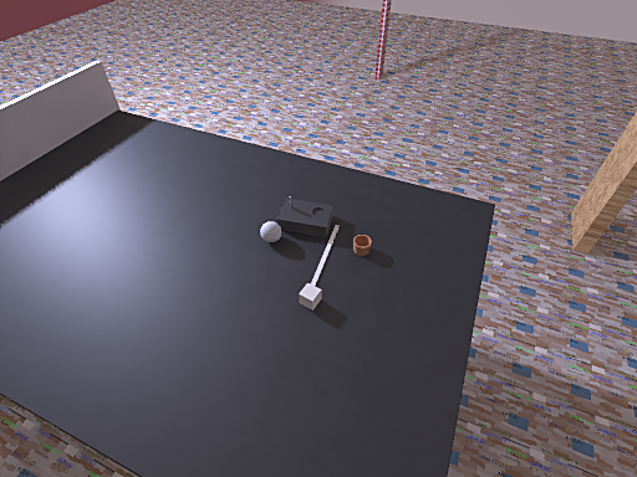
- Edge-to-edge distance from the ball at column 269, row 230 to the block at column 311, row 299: 7.0 inches
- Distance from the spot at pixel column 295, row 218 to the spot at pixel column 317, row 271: 6.9 inches
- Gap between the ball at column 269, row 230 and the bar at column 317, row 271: 4.9 inches
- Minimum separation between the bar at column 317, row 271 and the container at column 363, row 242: 2.3 inches
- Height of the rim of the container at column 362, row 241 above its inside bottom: 1.2 inches
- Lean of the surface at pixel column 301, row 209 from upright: 90 degrees
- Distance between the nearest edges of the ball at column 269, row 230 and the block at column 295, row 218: 0.5 inches
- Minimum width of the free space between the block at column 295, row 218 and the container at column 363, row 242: 3.2 inches
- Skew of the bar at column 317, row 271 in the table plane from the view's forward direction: 18 degrees
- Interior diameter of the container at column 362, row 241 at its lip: 1.6 inches
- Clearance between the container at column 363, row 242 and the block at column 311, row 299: 6.6 inches
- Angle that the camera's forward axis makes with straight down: 44 degrees
